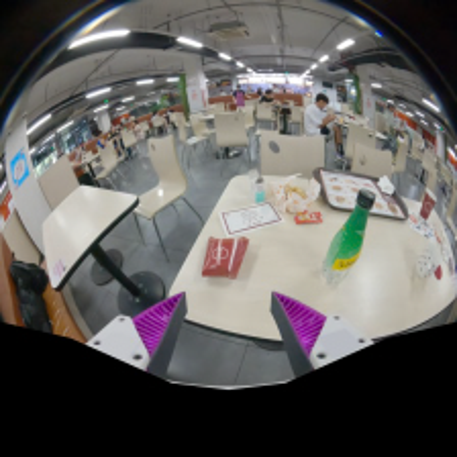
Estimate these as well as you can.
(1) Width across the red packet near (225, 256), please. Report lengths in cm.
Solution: About 9 centimetres, judging by the image.
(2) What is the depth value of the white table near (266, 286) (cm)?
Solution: Looks like 35 centimetres.
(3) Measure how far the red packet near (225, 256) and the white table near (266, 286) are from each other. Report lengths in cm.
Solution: I'd say 11 centimetres.
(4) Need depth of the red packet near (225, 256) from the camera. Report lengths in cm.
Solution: I'd estimate 38 centimetres.
